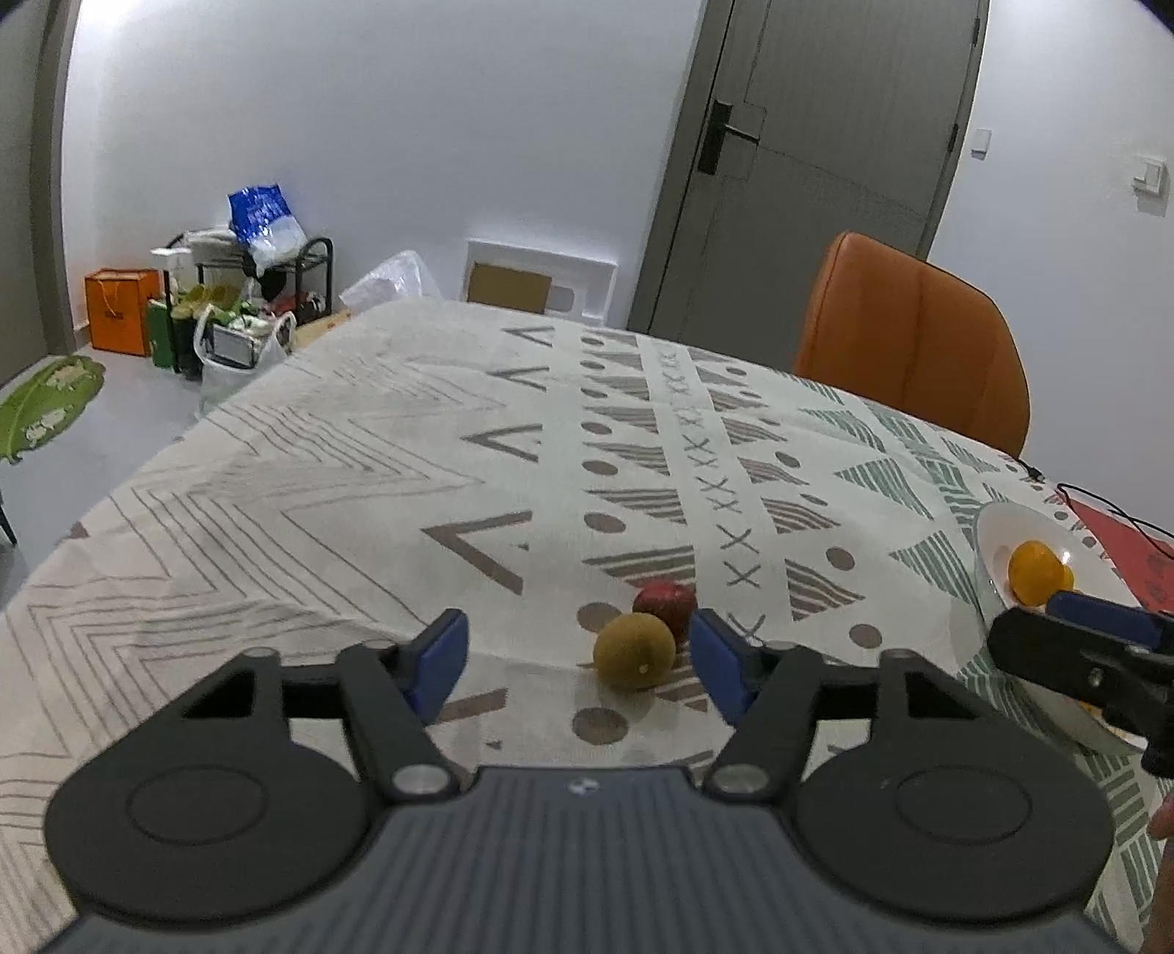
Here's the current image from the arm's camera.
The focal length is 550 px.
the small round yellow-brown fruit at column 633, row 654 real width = 2.8 cm
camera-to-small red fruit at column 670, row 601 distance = 19.5 cm
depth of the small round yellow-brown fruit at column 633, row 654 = 17.2 cm
